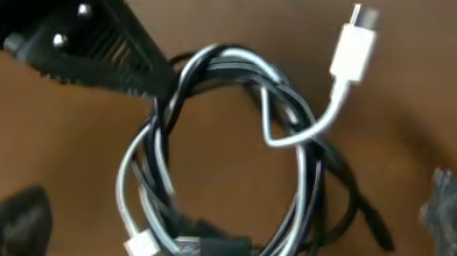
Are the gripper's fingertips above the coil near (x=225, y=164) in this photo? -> No.
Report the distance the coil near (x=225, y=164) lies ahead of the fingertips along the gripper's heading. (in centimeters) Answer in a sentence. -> Along where the gripper points, the separation between its tips and the coil near (x=225, y=164) is 25.7 cm.
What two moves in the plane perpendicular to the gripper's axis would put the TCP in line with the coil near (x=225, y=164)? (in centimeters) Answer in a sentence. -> The in-plane displacement from the gripper axis to the coil near (x=225, y=164) amounts to 0.9 cm left and 17.5 cm down.
